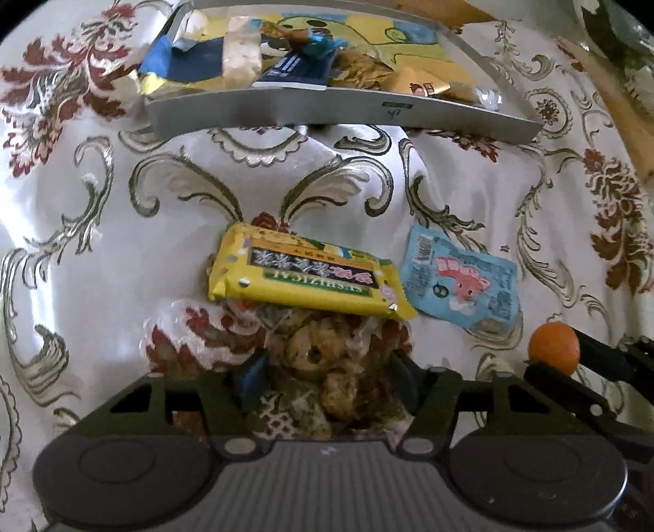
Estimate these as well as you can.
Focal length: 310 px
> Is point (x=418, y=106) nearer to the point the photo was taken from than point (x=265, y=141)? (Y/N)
N.
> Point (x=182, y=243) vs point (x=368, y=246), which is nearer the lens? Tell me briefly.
It looks like point (x=182, y=243) is nearer.
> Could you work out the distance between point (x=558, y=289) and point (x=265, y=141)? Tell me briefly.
They're about 248 mm apart.
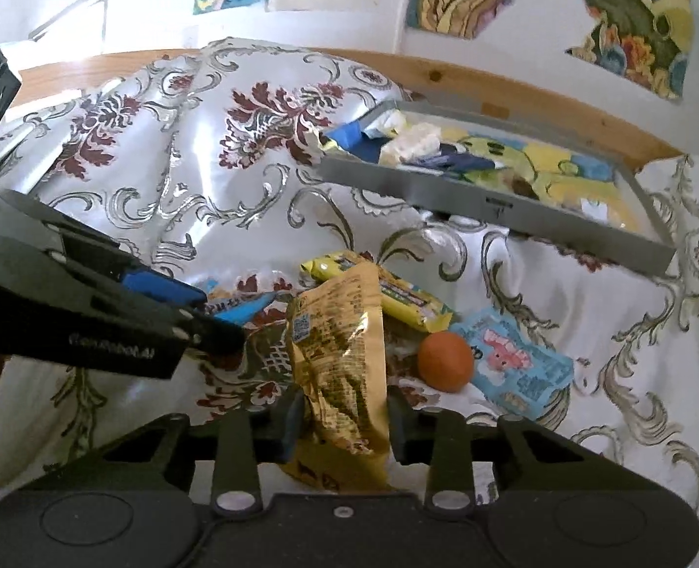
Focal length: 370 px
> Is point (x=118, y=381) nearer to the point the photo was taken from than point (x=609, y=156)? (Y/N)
Y.
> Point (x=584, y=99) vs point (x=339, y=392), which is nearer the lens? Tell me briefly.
It looks like point (x=339, y=392) is nearer.
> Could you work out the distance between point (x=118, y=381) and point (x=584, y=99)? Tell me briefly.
They're about 717 mm apart.
